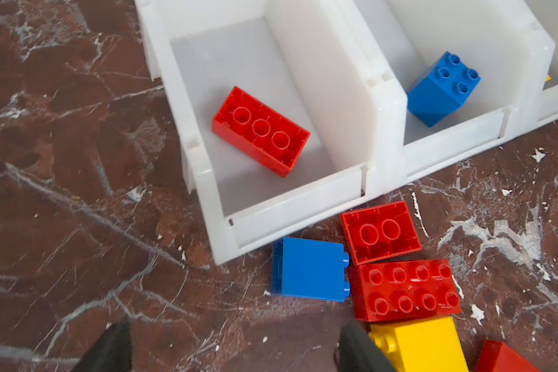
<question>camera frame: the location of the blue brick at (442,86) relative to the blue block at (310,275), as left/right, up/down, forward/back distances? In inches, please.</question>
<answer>right 4.2 inches, up 4.5 inches, forward 1.9 inches</answer>
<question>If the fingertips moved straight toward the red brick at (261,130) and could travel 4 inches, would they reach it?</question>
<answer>no</answer>
